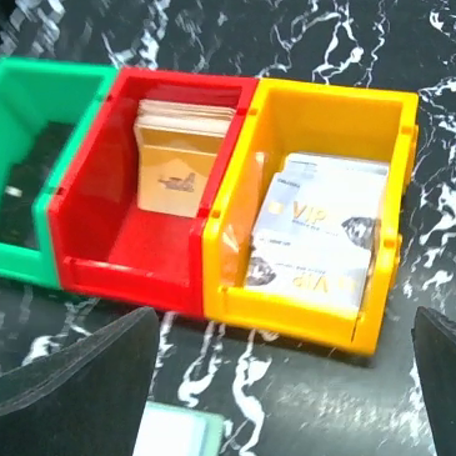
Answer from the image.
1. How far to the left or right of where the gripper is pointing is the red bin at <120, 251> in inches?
left: 5.5 inches
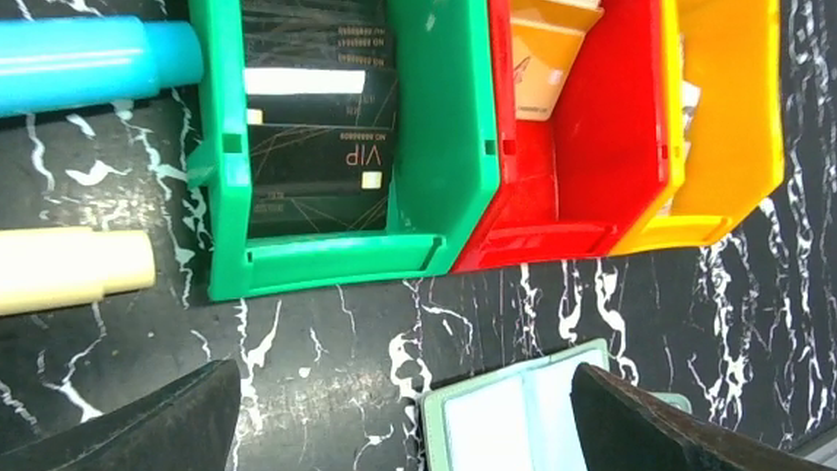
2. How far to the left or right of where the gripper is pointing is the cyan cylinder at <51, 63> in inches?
left: 5.3 inches
